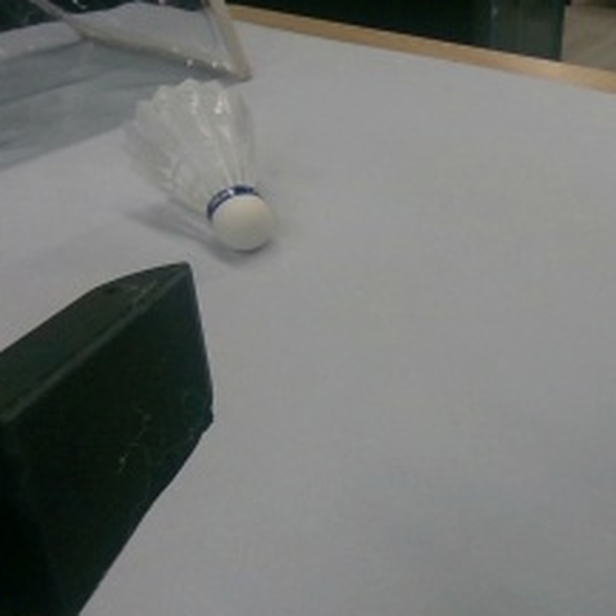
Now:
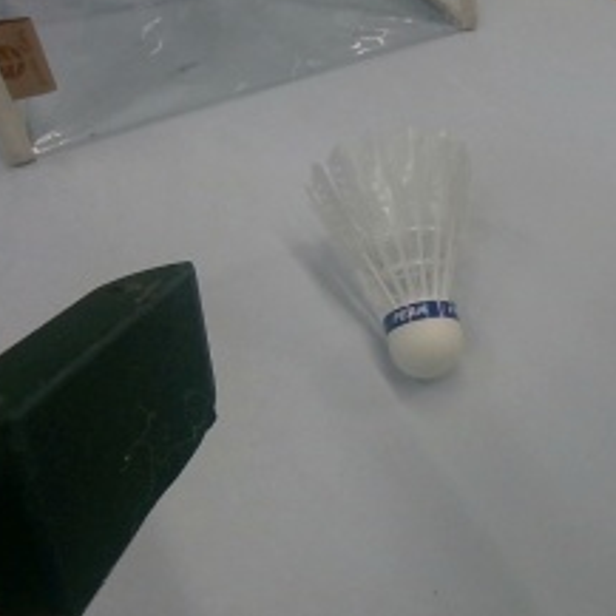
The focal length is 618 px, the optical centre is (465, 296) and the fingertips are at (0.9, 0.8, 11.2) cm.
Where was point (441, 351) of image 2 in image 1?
[252, 221]
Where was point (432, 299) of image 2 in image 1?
[236, 185]
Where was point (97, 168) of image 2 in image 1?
out of view
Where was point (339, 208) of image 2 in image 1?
[152, 146]
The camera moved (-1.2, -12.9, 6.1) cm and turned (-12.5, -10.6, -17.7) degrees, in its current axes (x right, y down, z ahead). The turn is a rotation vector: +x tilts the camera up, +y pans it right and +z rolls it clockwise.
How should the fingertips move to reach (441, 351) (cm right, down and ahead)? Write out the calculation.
In image 1: (252, 221)
Lens distortion: small
With the camera's turn undone = (252, 221) rotated by (12.5, 10.6, 17.7) degrees = (417, 40)
Shift in y = 40 - 351 = -311 px
Pixels from centre = 40 - 296 = -256 px
Depth = (focal length * move down - pixels from centre * move ahead) / shift = (618 * (-12.9) - (-256) * 6.1) / (-311) = (-7972.2 - (-1561.6)) / (-311) = -6410.6 / (-311) = 20.6 cm
Right of the camera = (x - centre x) * depth / focal length = (441 - 465) * 20.6 / 618 = -0.8 cm
Down from the camera = (y - centre y) * depth / focal length = (351 - 296) * 20.6 / 618 = 1.8 cm
Offset = (right, down, depth) - fingertips = (-0.8, 1.8, 20.6) - (0.9, 0.8, 11.2) = (-1.7, 1.0, 9.4) cm
Would closing now pinch that exact spot? no
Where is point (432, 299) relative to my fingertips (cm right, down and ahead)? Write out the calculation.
In image 1: (236, 185)
Lens distortion: small
With the camera's turn undone = (236, 185) rotated by (12.5, 10.6, 17.7) degrees = (412, -3)
Shift in y = -3 - 299 = -302 px
Pixels from centre = -3 - 296 = -299 px
Depth = (focal length * move down - pixels from centre * move ahead) / shift = (618 * (-12.9) - (-299) * 6.1) / (-302) = (-7972.2 - (-1823.9)) / (-302) = -6148.3 / (-302) = 20.4 cm
Right of the camera = (x - centre x) * depth / focal length = (432 - 465) * 20.4 / 618 = -1.1 cm
Down from the camera = (y - centre y) * depth / focal length = (299 - 296) * 20.4 / 618 = 0.1 cm
Offset = (right, down, depth) - fingertips = (-1.1, 0.1, 20.4) - (0.9, 0.8, 11.2) = (-2.0, -0.7, 9.2) cm
Would closing now pinch that exact spot? no
